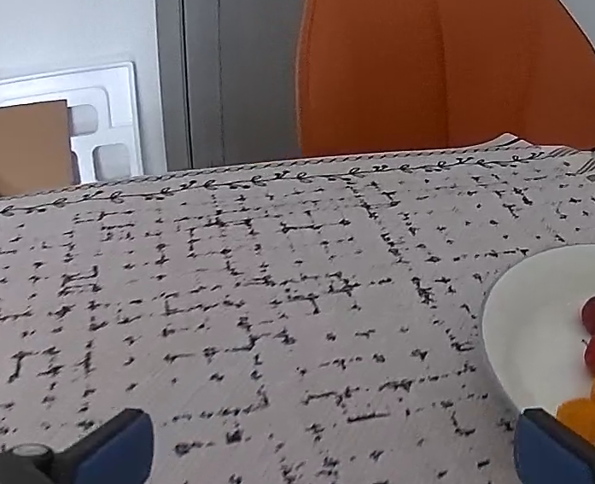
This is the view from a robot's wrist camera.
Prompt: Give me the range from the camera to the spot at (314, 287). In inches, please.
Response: 15.3

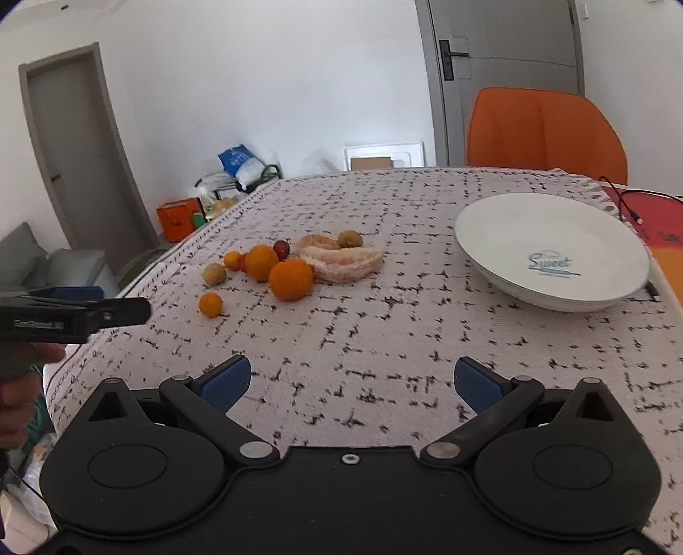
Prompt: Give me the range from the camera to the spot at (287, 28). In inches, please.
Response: 55.4

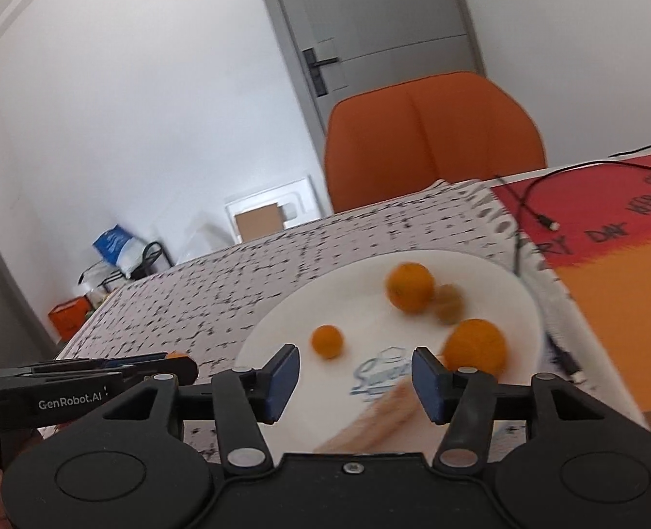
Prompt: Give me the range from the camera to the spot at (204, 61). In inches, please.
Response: 58.5

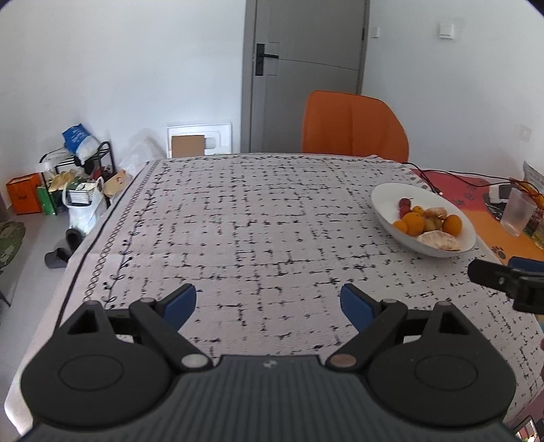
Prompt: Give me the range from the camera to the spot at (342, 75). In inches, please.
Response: 61.4

